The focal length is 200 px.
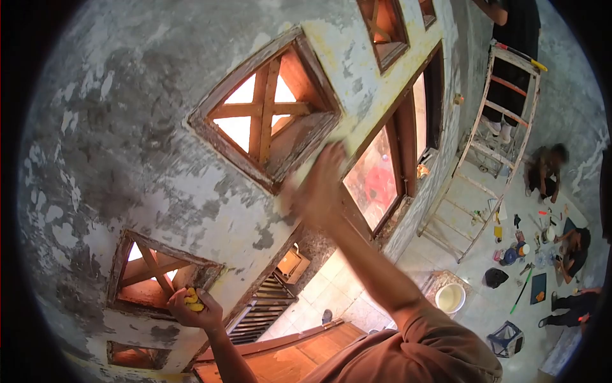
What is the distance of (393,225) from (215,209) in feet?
3.615

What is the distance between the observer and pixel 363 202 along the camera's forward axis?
81.5 centimetres

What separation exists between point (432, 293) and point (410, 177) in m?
0.938

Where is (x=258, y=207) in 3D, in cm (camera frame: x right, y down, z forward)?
(-9.8, 2.4, 31.6)

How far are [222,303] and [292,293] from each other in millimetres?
2534

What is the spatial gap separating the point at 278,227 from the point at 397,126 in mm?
616

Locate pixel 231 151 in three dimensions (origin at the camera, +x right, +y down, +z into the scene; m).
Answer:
(-0.116, -0.056, 0.243)

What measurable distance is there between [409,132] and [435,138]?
674mm

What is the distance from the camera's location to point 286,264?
2.514 m

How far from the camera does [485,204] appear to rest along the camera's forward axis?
75.37 inches

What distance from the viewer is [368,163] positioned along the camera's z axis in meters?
2.563

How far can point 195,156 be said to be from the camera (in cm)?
20.7

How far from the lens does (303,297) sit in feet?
8.154

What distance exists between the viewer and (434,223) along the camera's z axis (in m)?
2.150

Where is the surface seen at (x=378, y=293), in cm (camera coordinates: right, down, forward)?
(11.7, 19.0, 32.5)

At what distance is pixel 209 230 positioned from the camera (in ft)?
0.864

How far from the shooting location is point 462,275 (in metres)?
1.740

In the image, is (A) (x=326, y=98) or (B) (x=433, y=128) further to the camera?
(B) (x=433, y=128)

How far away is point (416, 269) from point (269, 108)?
7.167 ft
